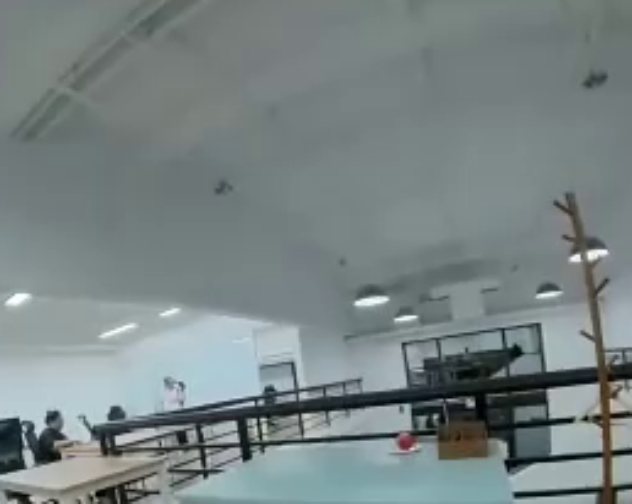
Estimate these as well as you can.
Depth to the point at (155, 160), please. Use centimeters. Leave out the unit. 380
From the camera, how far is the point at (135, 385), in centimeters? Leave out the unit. 625
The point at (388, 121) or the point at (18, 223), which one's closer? point at (18, 223)
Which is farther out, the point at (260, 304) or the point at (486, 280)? point at (486, 280)
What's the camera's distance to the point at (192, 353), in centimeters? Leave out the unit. 648
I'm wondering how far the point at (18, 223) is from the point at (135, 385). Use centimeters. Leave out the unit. 479
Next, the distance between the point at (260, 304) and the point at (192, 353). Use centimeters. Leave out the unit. 235
